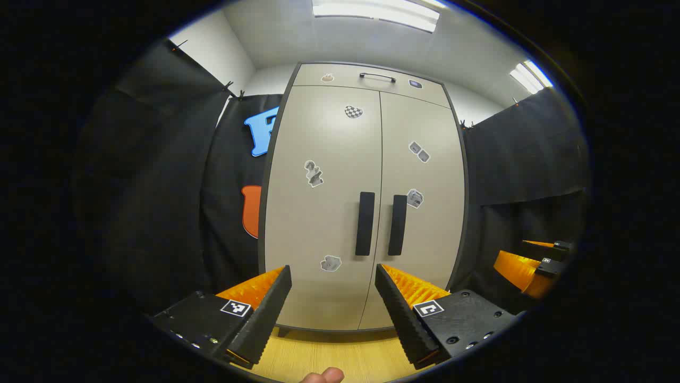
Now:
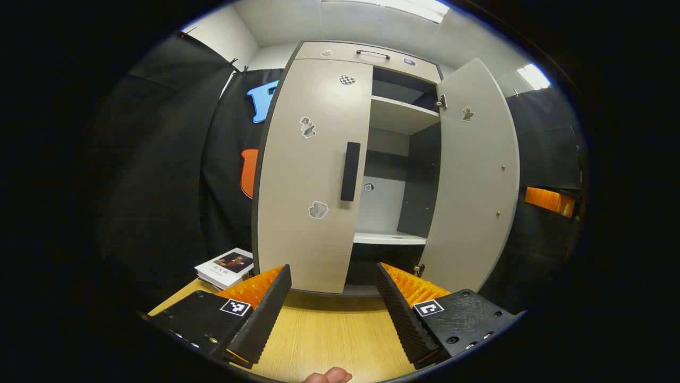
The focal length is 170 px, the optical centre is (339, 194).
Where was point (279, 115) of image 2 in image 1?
[281, 153]
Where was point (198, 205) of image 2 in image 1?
[200, 242]
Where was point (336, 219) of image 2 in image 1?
[350, 271]
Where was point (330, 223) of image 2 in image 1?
[347, 273]
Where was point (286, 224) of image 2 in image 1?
[298, 276]
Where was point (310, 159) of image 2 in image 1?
[320, 207]
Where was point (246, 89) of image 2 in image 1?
[243, 118]
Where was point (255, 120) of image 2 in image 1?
[254, 153]
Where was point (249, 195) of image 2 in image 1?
[254, 235]
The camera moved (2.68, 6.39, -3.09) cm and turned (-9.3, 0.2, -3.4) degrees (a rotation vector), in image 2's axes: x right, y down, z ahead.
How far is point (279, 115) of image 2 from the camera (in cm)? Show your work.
Same point in image 1: (281, 153)
Lens distortion: too large to triangulate
Depth by eye ≈ 36.1 cm
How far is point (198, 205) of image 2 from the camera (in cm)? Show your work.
Same point in image 1: (200, 242)
Lens distortion: too large to triangulate
Depth by eye ≈ 65.9 cm
